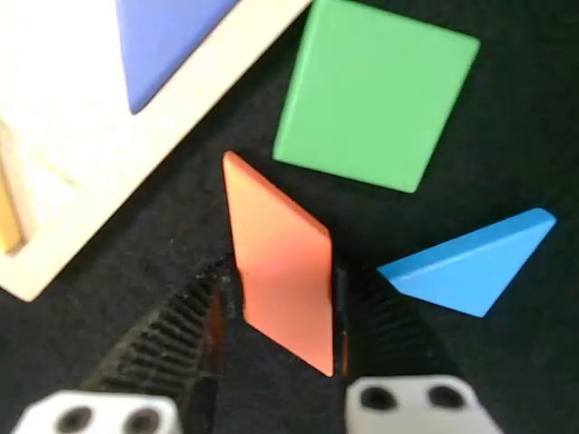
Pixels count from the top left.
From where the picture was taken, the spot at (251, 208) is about 10.1 centimeters away.
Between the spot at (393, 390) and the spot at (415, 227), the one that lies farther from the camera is the spot at (415, 227).
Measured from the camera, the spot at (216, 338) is 9.7 centimeters away.
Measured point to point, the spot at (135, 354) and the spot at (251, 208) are 4.1 centimeters apart.
